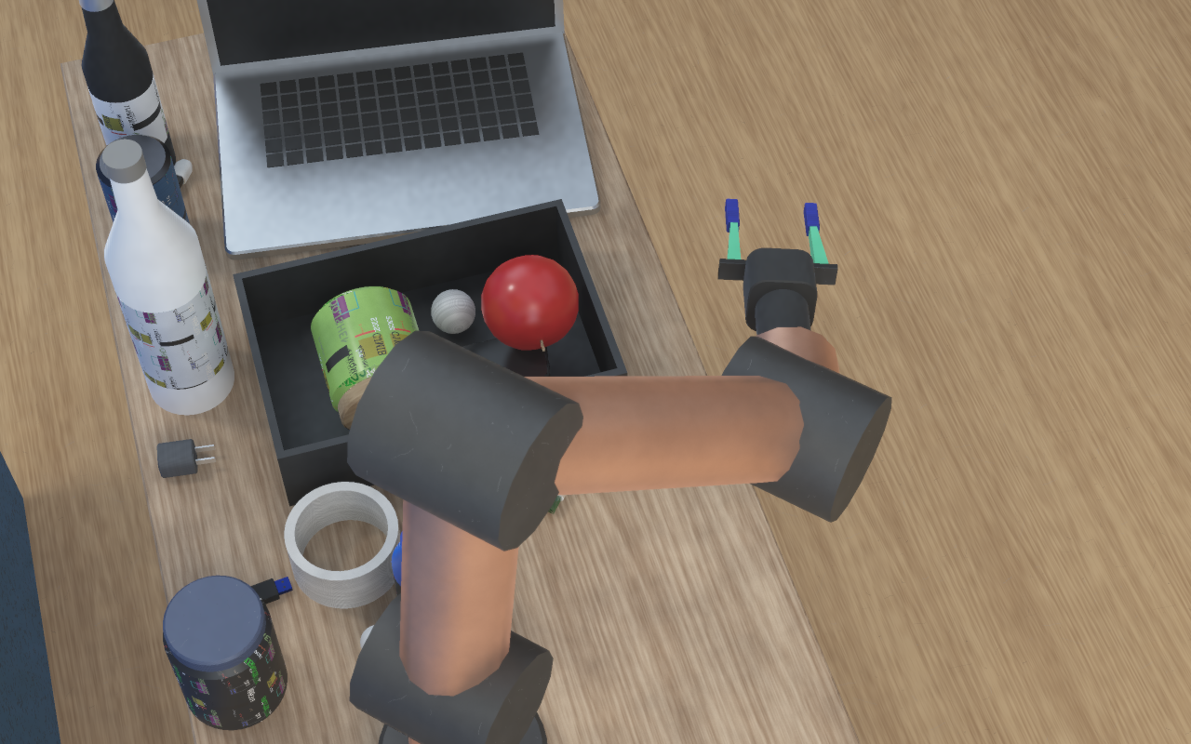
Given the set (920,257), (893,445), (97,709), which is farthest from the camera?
(920,257)

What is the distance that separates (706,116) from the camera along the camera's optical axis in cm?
288.1

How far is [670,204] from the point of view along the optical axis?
2781mm

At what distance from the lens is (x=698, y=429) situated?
1.24m

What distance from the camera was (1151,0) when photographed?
9.923 ft

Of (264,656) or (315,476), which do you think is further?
(315,476)

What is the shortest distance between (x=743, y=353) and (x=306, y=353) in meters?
0.51

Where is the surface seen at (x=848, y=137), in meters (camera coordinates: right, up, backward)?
(0.383, 0.356, -2.856)

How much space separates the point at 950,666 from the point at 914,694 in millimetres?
62

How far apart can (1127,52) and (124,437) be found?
5.377 ft

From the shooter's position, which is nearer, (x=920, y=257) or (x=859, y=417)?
(x=859, y=417)

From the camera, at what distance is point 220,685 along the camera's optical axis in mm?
1413

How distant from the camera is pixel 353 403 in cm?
154.9

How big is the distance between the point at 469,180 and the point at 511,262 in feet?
0.69

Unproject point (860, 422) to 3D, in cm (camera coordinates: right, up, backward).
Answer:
(18.3, -3.5, -130.5)

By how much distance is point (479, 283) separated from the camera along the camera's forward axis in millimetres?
1736

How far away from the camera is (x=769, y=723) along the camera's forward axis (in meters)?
1.49
